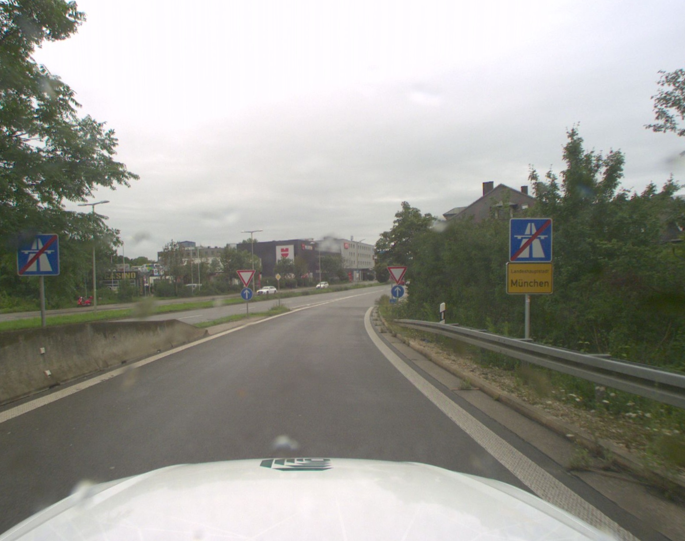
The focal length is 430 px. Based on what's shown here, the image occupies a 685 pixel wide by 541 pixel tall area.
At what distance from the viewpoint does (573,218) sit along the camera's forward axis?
10.5m

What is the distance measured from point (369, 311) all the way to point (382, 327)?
1518 cm

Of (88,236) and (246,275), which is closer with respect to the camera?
(88,236)

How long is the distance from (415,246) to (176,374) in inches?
640

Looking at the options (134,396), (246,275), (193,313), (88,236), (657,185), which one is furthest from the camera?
(193,313)

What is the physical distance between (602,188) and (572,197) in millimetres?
1039

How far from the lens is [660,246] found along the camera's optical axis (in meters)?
8.78

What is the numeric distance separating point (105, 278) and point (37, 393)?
196 ft

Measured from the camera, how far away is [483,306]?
13123 mm

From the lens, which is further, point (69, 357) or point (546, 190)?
point (546, 190)

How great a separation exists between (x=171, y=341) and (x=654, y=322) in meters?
11.5

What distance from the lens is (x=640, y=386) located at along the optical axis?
4656 mm

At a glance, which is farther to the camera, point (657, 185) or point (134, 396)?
point (657, 185)

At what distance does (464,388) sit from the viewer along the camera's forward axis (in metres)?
7.22

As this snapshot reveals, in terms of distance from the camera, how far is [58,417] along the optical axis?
4.90 meters

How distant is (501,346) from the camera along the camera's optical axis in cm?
792

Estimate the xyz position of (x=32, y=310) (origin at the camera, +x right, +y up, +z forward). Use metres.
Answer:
(-31.88, -3.98, 40.06)

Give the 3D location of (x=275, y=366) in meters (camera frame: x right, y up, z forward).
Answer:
(-1.49, -2.06, 9.07)

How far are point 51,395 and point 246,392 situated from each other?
294 centimetres

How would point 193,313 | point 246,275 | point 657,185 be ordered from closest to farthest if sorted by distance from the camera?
point 657,185 → point 246,275 → point 193,313

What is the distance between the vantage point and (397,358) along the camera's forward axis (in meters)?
10.5

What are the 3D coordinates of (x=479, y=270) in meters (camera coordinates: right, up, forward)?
(4.41, -0.05, 14.98)

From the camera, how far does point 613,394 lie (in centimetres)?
585
